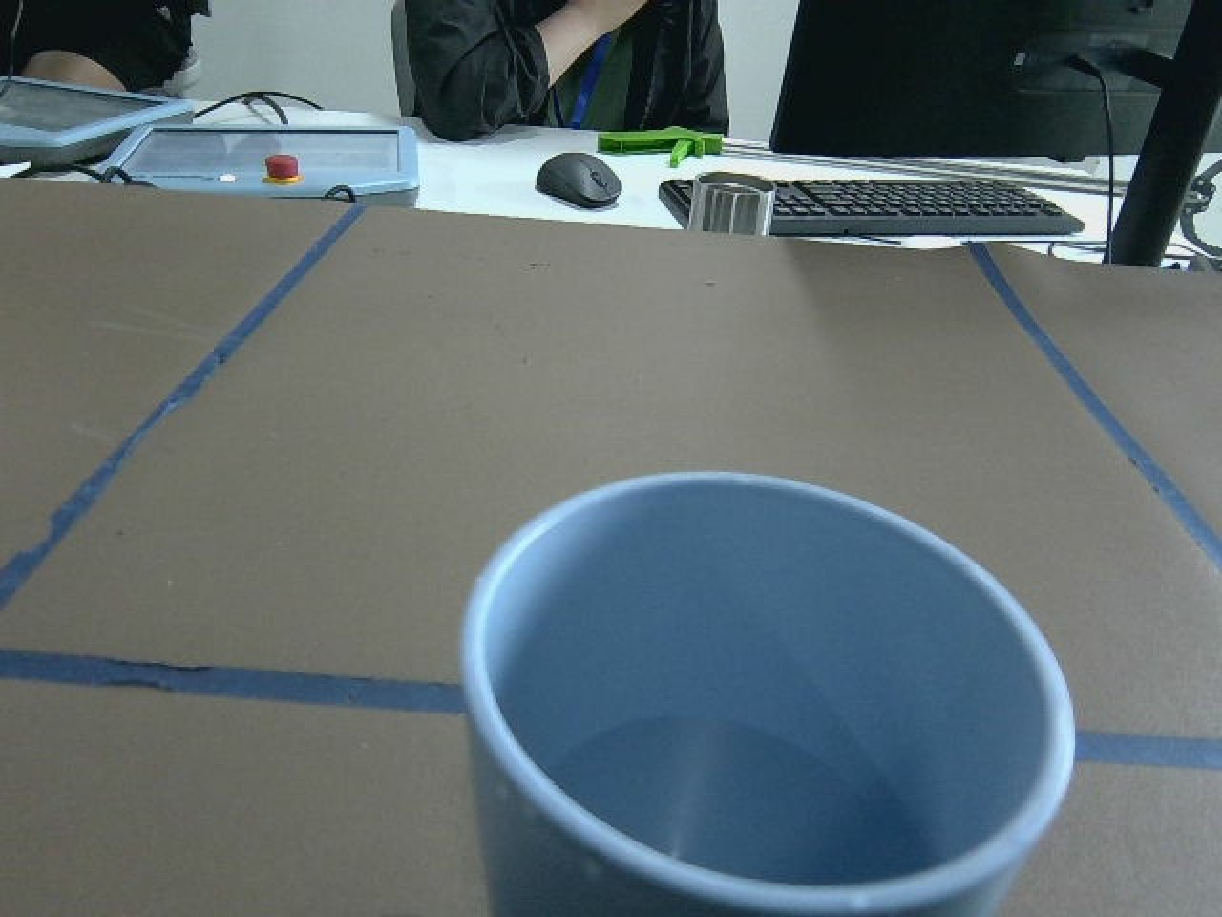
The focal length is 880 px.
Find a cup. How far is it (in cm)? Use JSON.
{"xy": [753, 698], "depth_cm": 16.8}
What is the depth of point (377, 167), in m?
0.893
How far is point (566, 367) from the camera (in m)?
0.410
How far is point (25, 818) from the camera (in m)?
0.202
